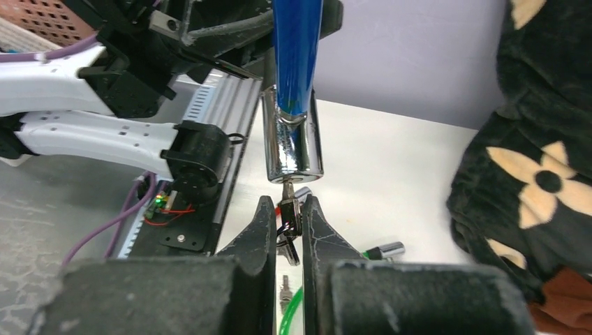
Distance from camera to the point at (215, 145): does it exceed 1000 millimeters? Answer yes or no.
no

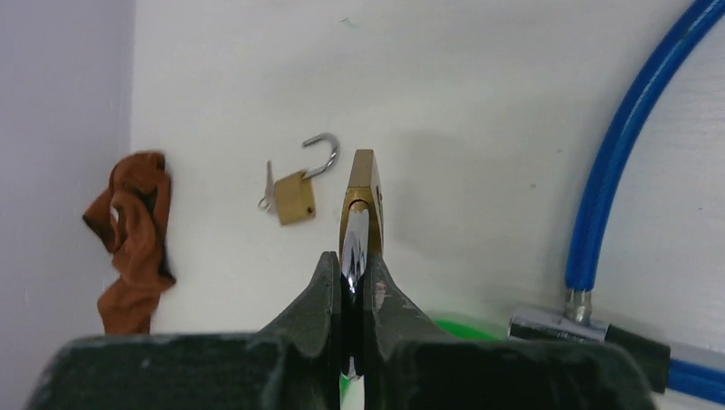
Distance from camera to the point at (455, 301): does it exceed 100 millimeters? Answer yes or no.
yes

